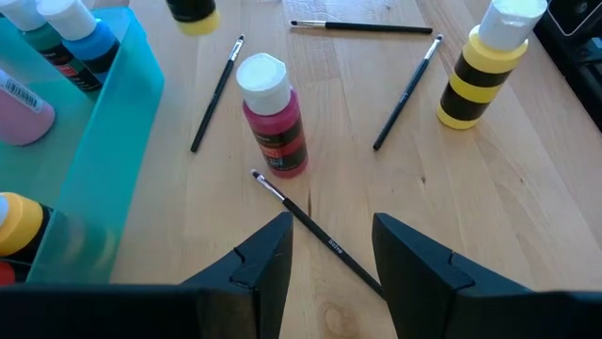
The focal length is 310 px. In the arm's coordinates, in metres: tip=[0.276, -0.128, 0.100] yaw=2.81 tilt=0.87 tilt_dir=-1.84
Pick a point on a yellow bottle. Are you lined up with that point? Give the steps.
Yellow bottle: pixel (494, 50)
Going straight down, the gripper lands at: (331, 281)
Offset right in the picture ≈ 0.102 m
Offset up in the picture ≈ 0.115 m
Picture right, in the arm's axes = (cos(yaw), sin(yaw)) = (cos(2.81), sin(2.81)) = (-0.946, 0.326)
Picture up, in the arm's axes = (-sin(yaw), cos(yaw)) = (-0.326, -0.946)
Move = offset right * picture right + offset up * picture up = 0.102 * (-0.946, 0.326) + 0.115 * (-0.326, -0.946) = (-0.134, -0.076) m
New position = tip + move = (0.276, -0.128) + (-0.134, -0.076) = (0.142, -0.204) m
Distance to move = sqrt((-0.134)^2 + (-0.076)^2) = 0.154 m
Lined up (within 0.02 m)? 0.154 >= 0.02, so no
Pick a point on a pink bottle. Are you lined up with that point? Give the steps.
Pink bottle: pixel (270, 106)
Going straight down, the gripper lands at: (331, 281)
Offset right in the picture ≈ -0.030 m
Offset up in the picture ≈ 0.076 m
Picture right, in the arm's axes = (cos(yaw), sin(yaw)) = (cos(2.81), sin(2.81)) = (-0.946, 0.326)
Picture up, in the arm's axes = (-sin(yaw), cos(yaw)) = (-0.326, -0.946)
Move = offset right * picture right + offset up * picture up = -0.030 * (-0.946, 0.326) + 0.076 * (-0.326, -0.946) = (0.004, -0.082) m
New position = tip + move = (0.276, -0.128) + (0.004, -0.082) = (0.280, -0.210) m
Distance to move = sqrt(0.004^2 + (-0.082)^2) = 0.082 m
Lined up (within 0.02 m)? 0.082 >= 0.02, so no
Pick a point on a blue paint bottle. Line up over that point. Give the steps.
Blue paint bottle: pixel (90, 41)
Going straight down, the gripper lands at: (331, 281)
Offset right in the picture ≈ -0.171 m
Offset up in the picture ≈ 0.157 m
Picture right, in the arm's axes = (cos(yaw), sin(yaw)) = (cos(2.81), sin(2.81)) = (-0.946, 0.326)
Picture up, in the arm's axes = (-sin(yaw), cos(yaw)) = (-0.326, -0.946)
Move = offset right * picture right + offset up * picture up = -0.171 * (-0.946, 0.326) + 0.157 * (-0.326, -0.946) = (0.111, -0.204) m
New position = tip + move = (0.276, -0.128) + (0.111, -0.204) = (0.387, -0.332) m
Distance to move = sqrt(0.111^2 + (-0.204)^2) = 0.232 m
Lined up before moving (within 0.02 m)? 0.232 >= 0.02, so no
